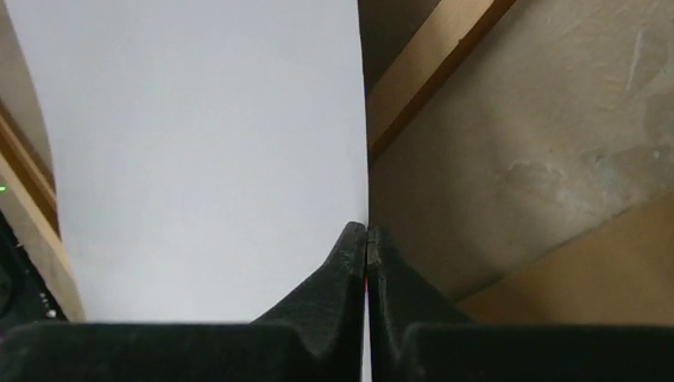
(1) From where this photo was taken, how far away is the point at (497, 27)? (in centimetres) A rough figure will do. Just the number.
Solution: 18
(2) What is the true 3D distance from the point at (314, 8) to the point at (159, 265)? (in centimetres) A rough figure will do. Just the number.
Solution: 19
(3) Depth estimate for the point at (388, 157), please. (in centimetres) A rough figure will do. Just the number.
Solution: 22
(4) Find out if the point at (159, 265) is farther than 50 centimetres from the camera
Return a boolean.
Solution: False
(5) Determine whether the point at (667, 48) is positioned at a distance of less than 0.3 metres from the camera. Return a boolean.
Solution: True
